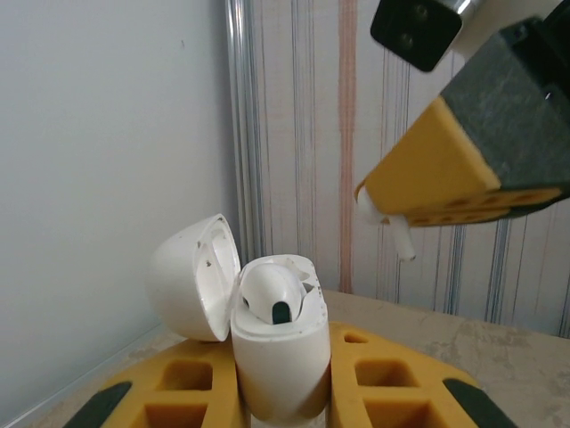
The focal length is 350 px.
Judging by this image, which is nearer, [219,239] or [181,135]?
[219,239]

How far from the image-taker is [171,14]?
2.277ft

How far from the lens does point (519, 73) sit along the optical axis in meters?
0.113

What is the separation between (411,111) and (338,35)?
213mm

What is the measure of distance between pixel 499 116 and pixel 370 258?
26.84 inches

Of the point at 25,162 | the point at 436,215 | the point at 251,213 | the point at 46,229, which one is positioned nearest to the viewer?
the point at 436,215

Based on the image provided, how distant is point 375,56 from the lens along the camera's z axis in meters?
0.669

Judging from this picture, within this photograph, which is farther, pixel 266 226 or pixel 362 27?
pixel 266 226

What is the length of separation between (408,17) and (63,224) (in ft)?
1.896

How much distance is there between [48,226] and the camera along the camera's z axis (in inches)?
20.99

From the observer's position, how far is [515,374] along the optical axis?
0.487 metres

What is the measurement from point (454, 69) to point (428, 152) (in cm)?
60.7

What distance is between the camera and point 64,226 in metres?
0.553

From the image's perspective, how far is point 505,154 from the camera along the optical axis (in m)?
0.108

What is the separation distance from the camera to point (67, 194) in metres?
0.552

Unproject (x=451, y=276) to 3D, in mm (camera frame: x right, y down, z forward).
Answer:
(342, 130, 692)

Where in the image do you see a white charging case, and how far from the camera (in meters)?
(278, 352), 0.063 meters

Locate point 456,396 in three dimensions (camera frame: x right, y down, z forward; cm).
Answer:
(2.9, 3.0, 5.7)
